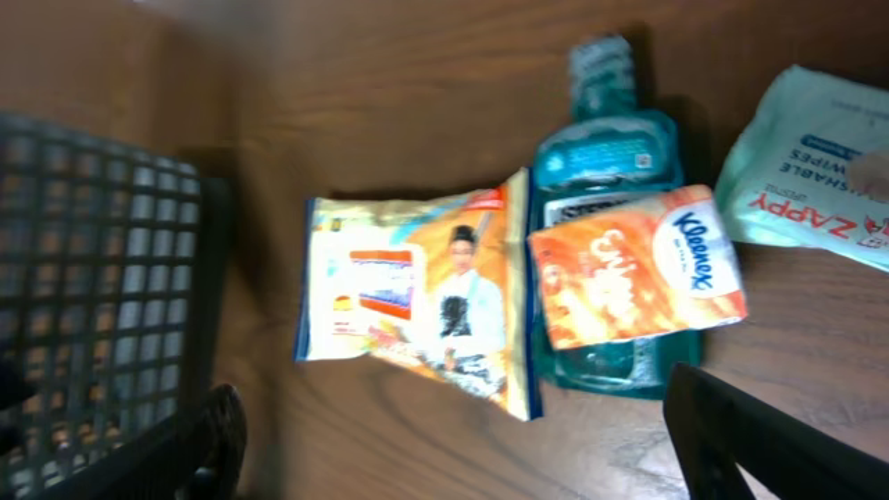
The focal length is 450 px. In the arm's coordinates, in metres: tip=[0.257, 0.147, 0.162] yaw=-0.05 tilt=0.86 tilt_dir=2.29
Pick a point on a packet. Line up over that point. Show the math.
Packet: at (414, 300)
Where the gripper would land: (633, 363)
Offset right in the picture ≈ -0.117 m
Offset up in the picture ≈ 0.029 m
Picture right, in the arm's axes = (cos(yaw), sin(yaw)) = (cos(-0.05), sin(-0.05)) = (0.999, -0.050)
Picture up, in the arm's axes = (-sin(yaw), cos(yaw)) = (0.050, 0.999)
Move = offset right * picture right + offset up * picture up = -0.117 * (0.999, -0.050) + 0.029 * (0.050, 0.999) = (-0.115, 0.035) m
New position = tip + move = (0.257, 0.147) + (-0.115, 0.035) = (0.142, 0.182) m
Length of the move = sqrt((-0.115)^2 + 0.035^2) = 0.120 m
Lined up before the move (within 0.02 m)? 0.120 >= 0.02, so no
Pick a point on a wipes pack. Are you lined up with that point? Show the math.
Wipes pack: at (803, 179)
Where the gripper would land: (633, 363)
Offset right in the picture ≈ 0.065 m
Offset up in the picture ≈ 0.070 m
Picture right, in the arm's axes = (cos(yaw), sin(yaw)) = (cos(-0.05), sin(-0.05)) = (0.999, -0.050)
Picture up, in the arm's axes = (-sin(yaw), cos(yaw)) = (0.050, 0.999)
Move = offset right * picture right + offset up * picture up = 0.065 * (0.999, -0.050) + 0.070 * (0.050, 0.999) = (0.068, 0.067) m
New position = tip + move = (0.257, 0.147) + (0.068, 0.067) = (0.325, 0.214) m
Length of the move = sqrt(0.068^2 + 0.067^2) = 0.095 m
Lined up (within 0.02 m)? 0.095 >= 0.02, so no
